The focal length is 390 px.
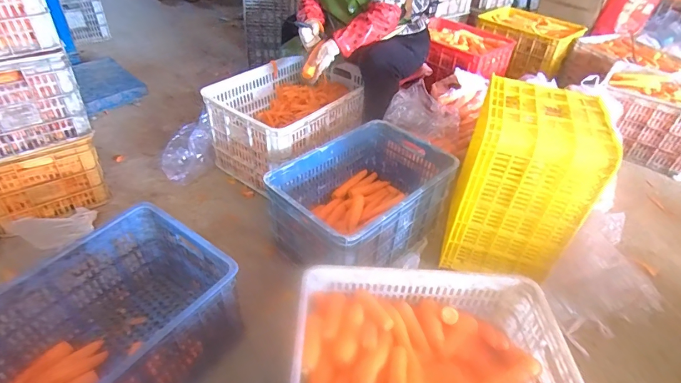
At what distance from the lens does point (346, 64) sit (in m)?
1.783

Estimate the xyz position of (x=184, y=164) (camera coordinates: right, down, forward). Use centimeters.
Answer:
(-61.2, -10.8, 154.1)

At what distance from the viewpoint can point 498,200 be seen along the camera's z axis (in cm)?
106.6

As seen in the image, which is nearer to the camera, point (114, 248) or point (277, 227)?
point (114, 248)

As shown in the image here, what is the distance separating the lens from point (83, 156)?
1.318m

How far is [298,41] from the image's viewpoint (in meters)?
1.730

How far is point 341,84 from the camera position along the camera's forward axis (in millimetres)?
1819

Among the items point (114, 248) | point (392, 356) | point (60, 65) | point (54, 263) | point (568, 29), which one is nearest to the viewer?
point (392, 356)

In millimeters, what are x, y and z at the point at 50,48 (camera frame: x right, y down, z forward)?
(-829, -411, 1126)

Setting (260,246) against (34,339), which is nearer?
(34,339)

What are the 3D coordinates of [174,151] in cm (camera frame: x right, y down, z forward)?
(-65.2, -15.8, 154.3)

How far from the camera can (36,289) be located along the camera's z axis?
883 mm

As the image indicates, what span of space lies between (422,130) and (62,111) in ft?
3.967

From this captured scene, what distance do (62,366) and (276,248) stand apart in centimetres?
60.9

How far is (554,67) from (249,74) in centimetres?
190.8

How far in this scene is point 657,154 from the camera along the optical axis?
5.958ft

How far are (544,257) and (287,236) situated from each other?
76.3cm

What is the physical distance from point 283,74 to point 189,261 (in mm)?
1045

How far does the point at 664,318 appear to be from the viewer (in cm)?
119.4

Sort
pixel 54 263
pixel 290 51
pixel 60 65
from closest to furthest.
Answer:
pixel 54 263, pixel 60 65, pixel 290 51

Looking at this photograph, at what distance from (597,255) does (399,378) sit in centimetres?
95.7

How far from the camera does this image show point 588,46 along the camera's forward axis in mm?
2352

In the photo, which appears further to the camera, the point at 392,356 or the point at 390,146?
the point at 390,146
